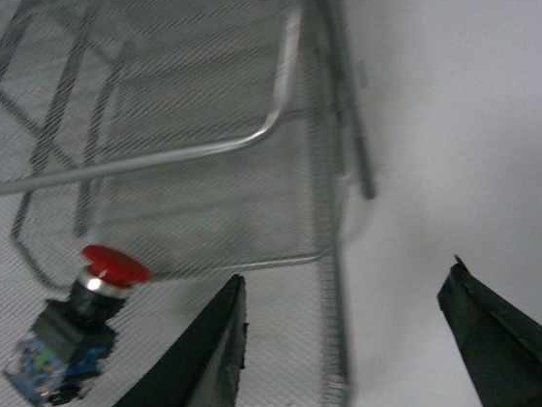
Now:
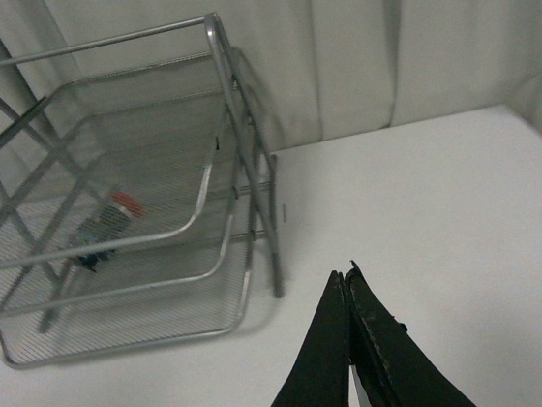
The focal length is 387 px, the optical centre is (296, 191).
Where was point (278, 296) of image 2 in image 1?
[370, 196]
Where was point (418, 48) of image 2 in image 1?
out of view
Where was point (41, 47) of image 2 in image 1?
out of view
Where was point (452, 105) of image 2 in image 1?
out of view
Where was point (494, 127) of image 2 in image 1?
out of view
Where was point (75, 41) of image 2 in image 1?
out of view
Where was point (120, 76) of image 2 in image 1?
out of view
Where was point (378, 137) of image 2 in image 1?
out of view
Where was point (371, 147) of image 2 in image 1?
out of view
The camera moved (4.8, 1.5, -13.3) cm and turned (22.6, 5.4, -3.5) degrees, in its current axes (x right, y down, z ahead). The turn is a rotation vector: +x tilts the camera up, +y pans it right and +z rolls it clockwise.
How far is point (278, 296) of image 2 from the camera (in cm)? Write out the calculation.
Match in image 1: (370, 196)
Lens distortion: small
Corrected for the turn = (370, 196) rotated by (-22.6, -5.4, 3.5) degrees = (332, 361)
Disparity in y = 361 - 296 = 65 px
Pixels from centre = 361 - 191 = 170 px
Depth = (focal length * move down - pixels from centre * move ahead) / disparity = (387 * 1.5 - 170 * (-13.3)) / 65 = (580.5 - (-2261)) / 65 = 2841.5 / 65 = 43.7 cm
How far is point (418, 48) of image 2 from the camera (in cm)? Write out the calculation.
Match in image 1: out of view, so can't triangulate
Depth by eye: about 53.6 cm
